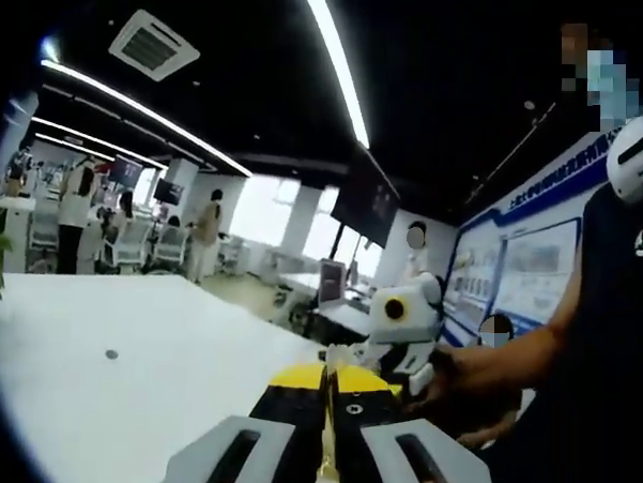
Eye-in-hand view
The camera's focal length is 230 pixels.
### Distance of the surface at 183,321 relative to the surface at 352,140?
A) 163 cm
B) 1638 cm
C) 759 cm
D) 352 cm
D) 352 cm

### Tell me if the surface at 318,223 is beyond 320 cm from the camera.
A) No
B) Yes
B) Yes

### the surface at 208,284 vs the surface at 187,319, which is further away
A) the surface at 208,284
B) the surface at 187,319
A) the surface at 208,284

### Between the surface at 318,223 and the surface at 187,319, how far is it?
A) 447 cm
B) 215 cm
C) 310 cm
A) 447 cm

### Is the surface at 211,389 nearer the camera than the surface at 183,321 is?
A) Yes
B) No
A) Yes

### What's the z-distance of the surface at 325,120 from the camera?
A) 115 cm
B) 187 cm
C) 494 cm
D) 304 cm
D) 304 cm

